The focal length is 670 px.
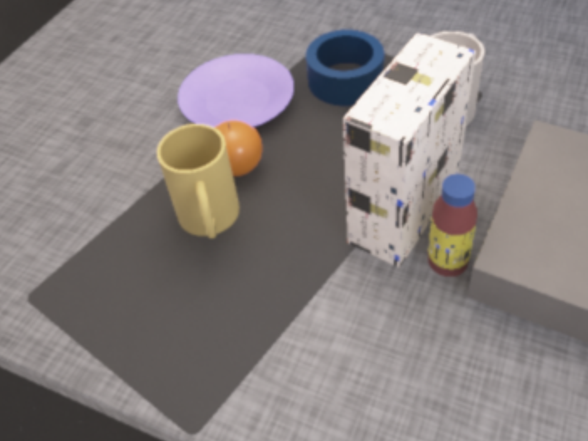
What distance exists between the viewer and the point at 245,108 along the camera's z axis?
874mm

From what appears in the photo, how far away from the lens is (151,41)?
0.992 metres

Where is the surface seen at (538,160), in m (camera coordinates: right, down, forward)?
(0.264, -0.065, 0.712)

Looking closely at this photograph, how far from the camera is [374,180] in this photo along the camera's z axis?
0.623 metres

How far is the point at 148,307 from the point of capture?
27.64 inches

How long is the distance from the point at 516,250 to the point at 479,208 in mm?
110

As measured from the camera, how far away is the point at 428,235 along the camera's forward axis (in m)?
0.728

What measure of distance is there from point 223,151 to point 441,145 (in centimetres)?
22.1

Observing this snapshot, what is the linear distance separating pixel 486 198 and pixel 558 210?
0.098 m

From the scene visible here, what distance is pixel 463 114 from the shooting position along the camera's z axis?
0.682 meters

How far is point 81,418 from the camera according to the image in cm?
160.0

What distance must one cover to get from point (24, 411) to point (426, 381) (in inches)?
50.24

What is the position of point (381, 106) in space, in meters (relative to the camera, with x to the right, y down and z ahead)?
(0.078, -0.102, 0.590)

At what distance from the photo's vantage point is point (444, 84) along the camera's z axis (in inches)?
23.69

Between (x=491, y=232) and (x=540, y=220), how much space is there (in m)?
0.052

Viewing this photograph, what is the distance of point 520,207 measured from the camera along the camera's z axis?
0.675m

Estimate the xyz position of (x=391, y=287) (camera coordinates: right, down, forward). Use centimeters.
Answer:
(10.0, 6.8, 69.2)
